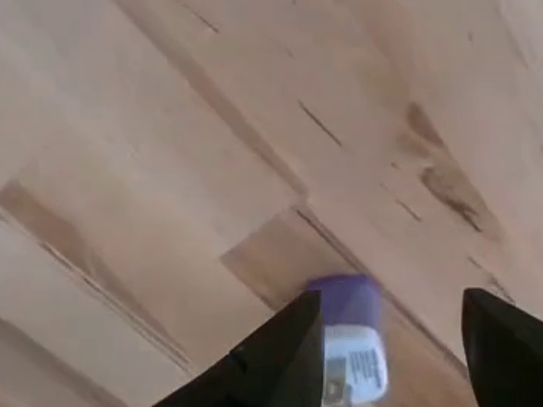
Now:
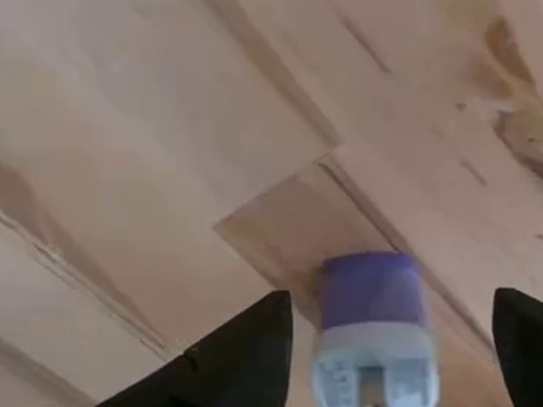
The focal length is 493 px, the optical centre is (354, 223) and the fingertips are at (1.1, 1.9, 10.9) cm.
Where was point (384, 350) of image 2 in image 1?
[348, 346]
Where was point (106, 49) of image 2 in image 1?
[137, 135]
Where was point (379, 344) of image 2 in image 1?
[345, 342]
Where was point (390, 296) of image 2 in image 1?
[354, 307]
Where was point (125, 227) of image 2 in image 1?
[151, 261]
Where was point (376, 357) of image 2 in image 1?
[342, 352]
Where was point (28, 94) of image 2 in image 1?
[82, 168]
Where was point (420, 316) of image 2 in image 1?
[377, 321]
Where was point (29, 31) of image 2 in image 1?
[84, 125]
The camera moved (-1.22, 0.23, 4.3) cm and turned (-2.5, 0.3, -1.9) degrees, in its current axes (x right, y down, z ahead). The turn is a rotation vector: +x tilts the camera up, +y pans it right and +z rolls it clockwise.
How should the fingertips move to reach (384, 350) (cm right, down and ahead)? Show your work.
Same point in image 1: (348, 346)
Lens distortion: small
Without the rotation = (348, 346) rotated by (2.5, -0.3, 1.9) degrees = (342, 323)
Shift in x = 342 − 384 = -42 px
Pixels from centre = 342 − 354 = -12 px
Depth = (focal length × move right − pixels from centre × move ahead) ÷ shift = (493 × (-1.22) − (-12) × 4.3) ÷ (-42) = (-601.46 − (-51.6)) ÷ (-42) = -549.86 ÷ (-42) = 13.1 cm
Right of the camera = (x − centre x) × depth ÷ focal length = (384 − 354) × 13.1 ÷ 493 = 0.8 cm
Down from the camera = (y − centre y) × depth ÷ focal length = (350 − 223) × 13.1 ÷ 493 = 3.4 cm
Offset = (right, down, depth) − fingertips = (0.8, 3.4, 13.1) − (1.1, 1.9, 10.9) = (-0.3, 1.5, 2.2) cm
Between the fingers? no
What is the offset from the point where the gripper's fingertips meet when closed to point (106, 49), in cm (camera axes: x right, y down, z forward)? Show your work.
Same point in image 1: (137, 135)
Lens distortion: small
Without the rotation = (137, 135) rotated by (2.5, -0.3, 1.9) degrees = (135, 105)
Shift in y = 105 − 49 = 56 px
Pixels from centre = 105 − 223 = -118 px
Depth = (focal length × move down − pixels from centre × move ahead) ÷ shift = (493 × 0.23 − (-118) × 4.3) ÷ 56 = (113.39 − (-507.4)) ÷ 56 = 620.79 ÷ 56 = 11.1 cm
Right of the camera = (x − centre x) × depth ÷ focal length = (106 − 354) × 11.1 ÷ 493 = -5.6 cm
Down from the camera = (y − centre y) × depth ÷ focal length = (49 − 223) × 11.1 ÷ 493 = -3.9 cm
Offset = (right, down, depth) − fingertips = (-5.6, -3.9, 11.1) − (1.1, 1.9, 10.9) = (-6.7, -5.8, 0.2) cm
Between the fingers? no
